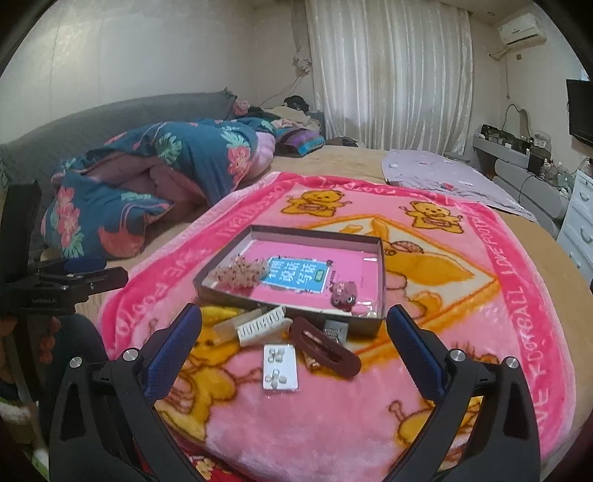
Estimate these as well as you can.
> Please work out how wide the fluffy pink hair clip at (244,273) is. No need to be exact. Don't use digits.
Ten centimetres
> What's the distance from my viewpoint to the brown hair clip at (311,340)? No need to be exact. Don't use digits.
Twenty-seven centimetres
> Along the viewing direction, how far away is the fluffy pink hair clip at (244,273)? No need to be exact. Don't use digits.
Thirty-eight centimetres
